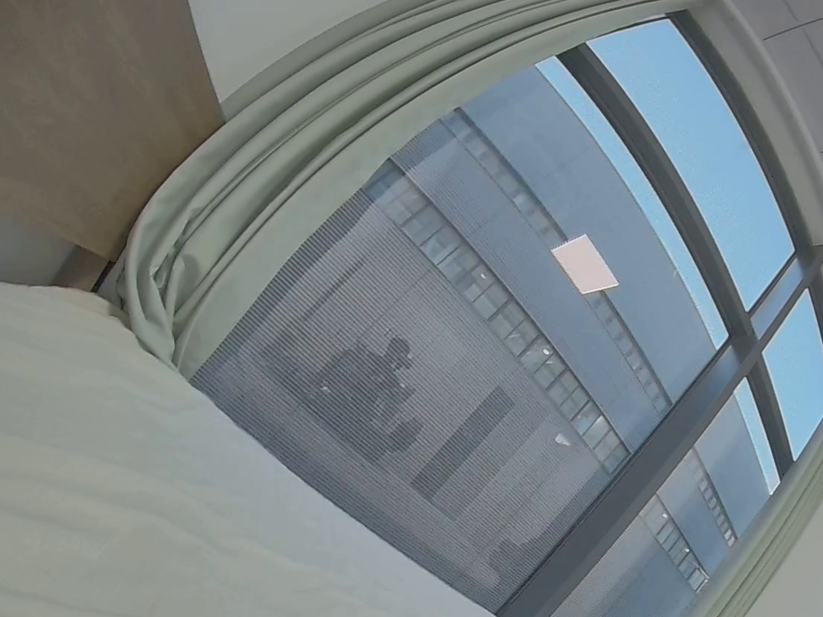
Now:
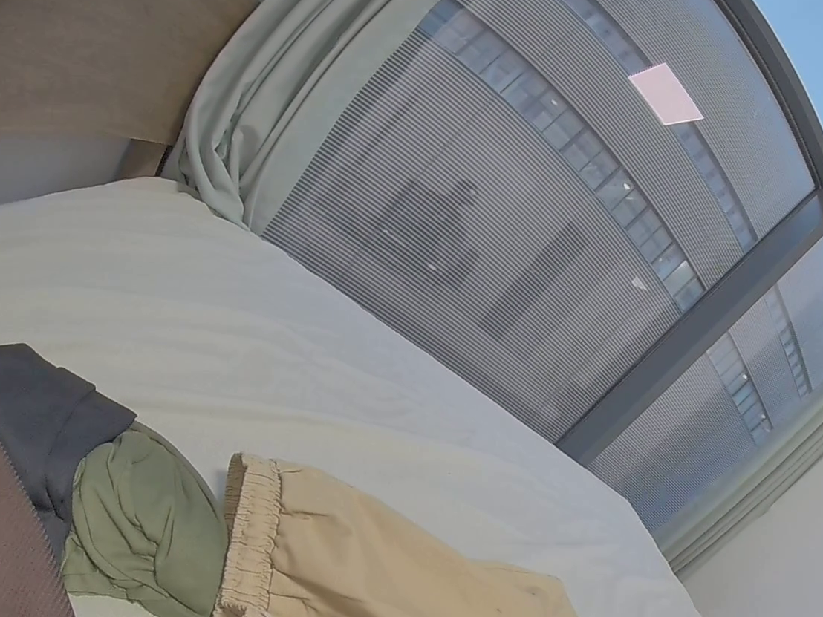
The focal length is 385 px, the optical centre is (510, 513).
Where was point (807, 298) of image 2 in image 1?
[723, 447]
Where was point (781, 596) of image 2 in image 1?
out of view
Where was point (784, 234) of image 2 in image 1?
[704, 386]
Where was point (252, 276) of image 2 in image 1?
[162, 426]
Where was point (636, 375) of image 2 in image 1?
[574, 537]
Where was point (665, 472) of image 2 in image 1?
out of view
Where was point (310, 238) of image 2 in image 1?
[241, 389]
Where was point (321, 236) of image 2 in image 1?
[252, 388]
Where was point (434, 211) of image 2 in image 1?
[372, 372]
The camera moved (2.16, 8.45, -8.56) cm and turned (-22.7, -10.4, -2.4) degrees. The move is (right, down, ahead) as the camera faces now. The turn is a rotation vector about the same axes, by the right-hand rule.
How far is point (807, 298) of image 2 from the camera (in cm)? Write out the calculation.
Same point in image 1: (723, 447)
Lens distortion: too large to triangulate
Depth by eye ≈ 127.5 cm
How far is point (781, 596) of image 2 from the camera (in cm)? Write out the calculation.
Same point in image 1: out of view, so can't triangulate
Depth by eye ≈ 175.4 cm
